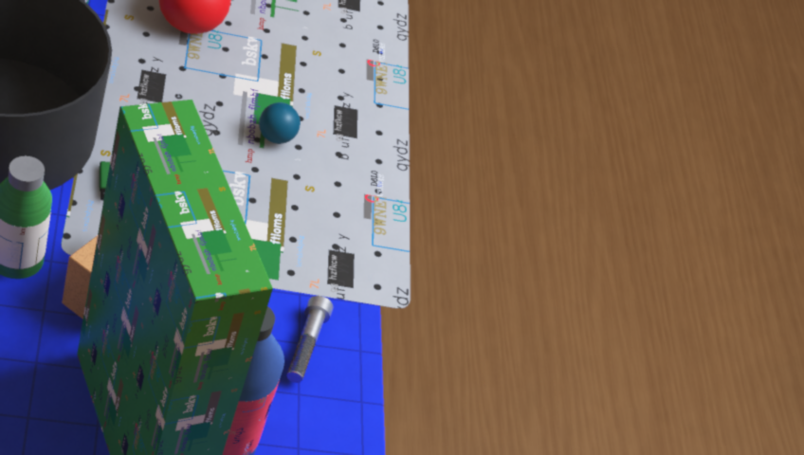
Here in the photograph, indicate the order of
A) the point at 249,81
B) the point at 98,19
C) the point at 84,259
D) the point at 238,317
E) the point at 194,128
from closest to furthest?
the point at 238,317
the point at 194,128
the point at 84,259
the point at 98,19
the point at 249,81

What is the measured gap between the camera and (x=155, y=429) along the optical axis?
1.22 m

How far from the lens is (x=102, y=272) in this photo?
1.30 m

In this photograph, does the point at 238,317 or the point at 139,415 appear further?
the point at 139,415

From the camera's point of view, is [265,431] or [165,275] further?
[265,431]

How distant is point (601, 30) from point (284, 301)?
1.96m

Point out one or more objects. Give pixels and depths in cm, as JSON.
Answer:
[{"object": "bottle", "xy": [24, 218], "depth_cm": 139.5}, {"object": "box", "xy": [170, 290], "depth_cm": 113.9}]

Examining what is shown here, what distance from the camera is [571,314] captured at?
2.78m

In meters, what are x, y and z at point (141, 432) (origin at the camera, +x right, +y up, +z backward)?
(-0.206, -0.162, -1.256)

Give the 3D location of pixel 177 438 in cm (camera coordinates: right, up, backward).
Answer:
(-17.2, -16.2, -121.9)

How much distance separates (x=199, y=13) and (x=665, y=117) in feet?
5.55

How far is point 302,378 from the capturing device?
1.45m

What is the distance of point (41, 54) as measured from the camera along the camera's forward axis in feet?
5.32

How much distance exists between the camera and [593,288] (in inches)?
111.74

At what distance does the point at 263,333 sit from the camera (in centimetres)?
126.4

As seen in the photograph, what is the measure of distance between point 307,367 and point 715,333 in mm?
1515

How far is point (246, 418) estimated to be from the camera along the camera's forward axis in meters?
1.32

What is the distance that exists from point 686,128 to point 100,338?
206.0 centimetres
